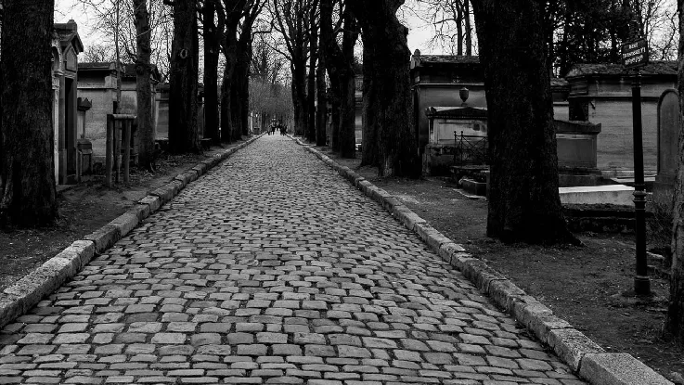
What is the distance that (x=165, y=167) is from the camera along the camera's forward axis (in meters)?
18.4

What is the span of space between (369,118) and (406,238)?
1064 cm

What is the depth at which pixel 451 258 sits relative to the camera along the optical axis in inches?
310

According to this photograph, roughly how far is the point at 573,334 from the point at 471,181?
8.95m

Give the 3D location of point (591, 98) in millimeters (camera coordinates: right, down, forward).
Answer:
(6669, -2537, 21058)

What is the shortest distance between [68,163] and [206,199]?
3.35 meters

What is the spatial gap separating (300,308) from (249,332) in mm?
716

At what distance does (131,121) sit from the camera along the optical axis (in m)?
14.2

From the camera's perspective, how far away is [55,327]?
16.8 feet

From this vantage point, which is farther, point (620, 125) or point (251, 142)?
point (251, 142)

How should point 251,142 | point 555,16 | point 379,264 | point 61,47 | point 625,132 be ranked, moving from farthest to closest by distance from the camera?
1. point 251,142
2. point 555,16
3. point 625,132
4. point 61,47
5. point 379,264

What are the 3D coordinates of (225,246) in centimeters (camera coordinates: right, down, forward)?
(-129, 59, 831)

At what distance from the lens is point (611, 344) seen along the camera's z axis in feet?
16.2

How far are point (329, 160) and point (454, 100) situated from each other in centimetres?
426

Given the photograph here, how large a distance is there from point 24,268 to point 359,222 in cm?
519

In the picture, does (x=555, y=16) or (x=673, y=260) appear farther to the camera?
(x=555, y=16)

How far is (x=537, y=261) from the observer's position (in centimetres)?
757

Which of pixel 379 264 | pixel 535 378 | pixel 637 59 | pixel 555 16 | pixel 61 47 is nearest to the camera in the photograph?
pixel 535 378

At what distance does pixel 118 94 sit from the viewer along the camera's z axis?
16.3 m

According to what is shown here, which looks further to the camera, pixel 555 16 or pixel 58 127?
pixel 555 16

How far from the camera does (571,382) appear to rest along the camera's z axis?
14.9ft

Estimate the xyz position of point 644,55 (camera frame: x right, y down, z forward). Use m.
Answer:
(2.32, -1.06, 6.06)

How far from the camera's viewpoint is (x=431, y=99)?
2310cm
